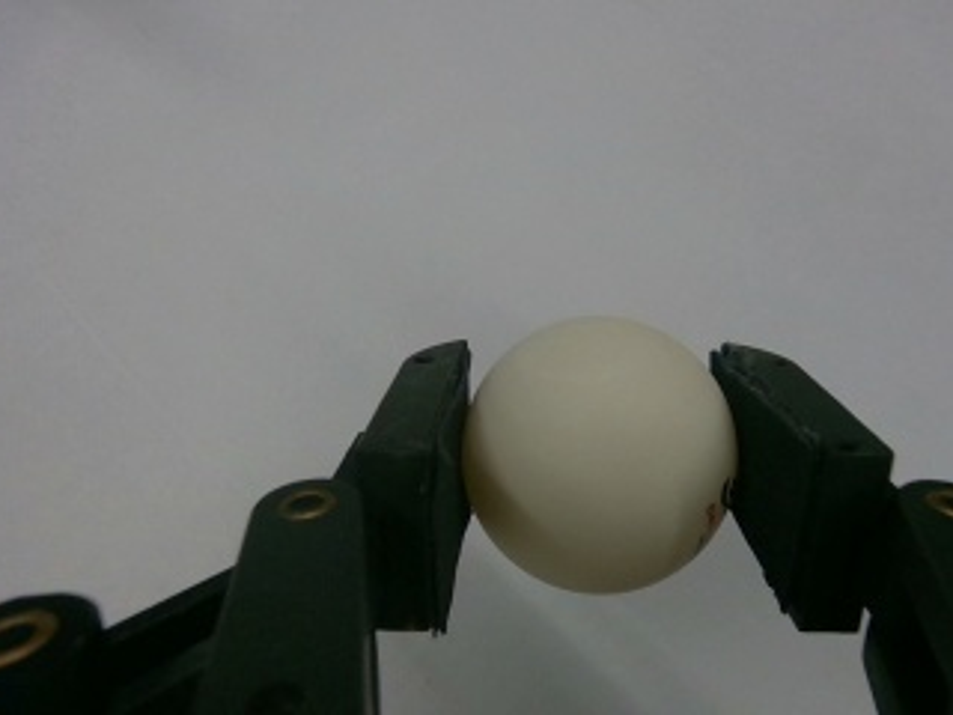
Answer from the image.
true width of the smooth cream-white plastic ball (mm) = 36
